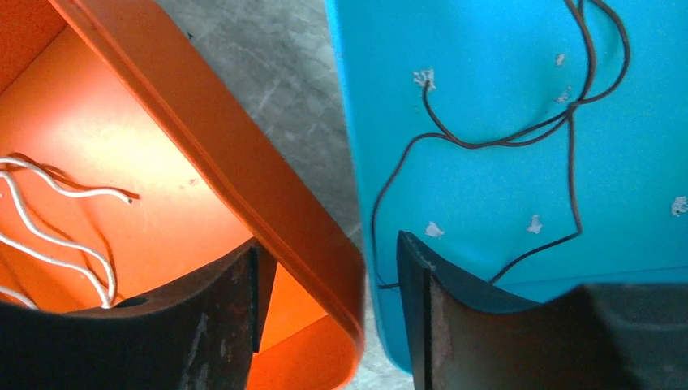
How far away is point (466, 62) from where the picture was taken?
150 mm

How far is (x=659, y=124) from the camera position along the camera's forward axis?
155mm

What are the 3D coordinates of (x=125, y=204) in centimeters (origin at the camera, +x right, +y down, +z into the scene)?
(-11.5, 0.6, 17.9)

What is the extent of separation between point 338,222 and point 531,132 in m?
0.100

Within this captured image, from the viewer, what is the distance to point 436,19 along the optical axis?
14.4 cm

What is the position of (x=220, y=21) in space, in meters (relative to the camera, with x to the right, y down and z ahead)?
(-0.056, -0.073, 0.149)

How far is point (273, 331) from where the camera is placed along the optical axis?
203 millimetres

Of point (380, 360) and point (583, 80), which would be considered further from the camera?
point (380, 360)

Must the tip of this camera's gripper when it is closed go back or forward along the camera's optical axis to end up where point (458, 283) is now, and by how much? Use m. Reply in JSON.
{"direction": "back", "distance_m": 0.064}

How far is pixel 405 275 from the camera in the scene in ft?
0.394

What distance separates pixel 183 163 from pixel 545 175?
173mm

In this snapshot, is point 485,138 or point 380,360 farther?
point 380,360

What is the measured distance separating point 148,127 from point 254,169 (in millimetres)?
69

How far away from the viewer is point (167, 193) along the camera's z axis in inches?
6.93

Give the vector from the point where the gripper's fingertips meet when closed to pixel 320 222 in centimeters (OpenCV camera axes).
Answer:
(-0.8, -0.5, 1.4)

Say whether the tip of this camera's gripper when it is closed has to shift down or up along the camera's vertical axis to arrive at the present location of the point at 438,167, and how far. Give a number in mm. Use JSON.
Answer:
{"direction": "up", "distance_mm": 31}

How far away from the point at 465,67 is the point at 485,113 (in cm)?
2.2

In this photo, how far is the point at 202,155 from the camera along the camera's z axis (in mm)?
114

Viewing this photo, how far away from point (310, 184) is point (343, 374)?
0.085 meters

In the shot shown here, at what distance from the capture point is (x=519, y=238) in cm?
17.6

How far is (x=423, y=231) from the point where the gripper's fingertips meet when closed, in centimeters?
5.0

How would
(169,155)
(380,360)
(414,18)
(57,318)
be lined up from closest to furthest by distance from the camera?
(57,318)
(414,18)
(169,155)
(380,360)

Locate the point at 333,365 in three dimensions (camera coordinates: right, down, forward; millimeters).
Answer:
(-7, 74, 152)

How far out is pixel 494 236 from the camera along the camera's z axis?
0.579 feet

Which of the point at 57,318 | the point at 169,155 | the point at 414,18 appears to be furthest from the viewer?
the point at 169,155

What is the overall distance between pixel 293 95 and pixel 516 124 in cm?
10.1

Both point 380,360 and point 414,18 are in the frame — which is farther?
point 380,360
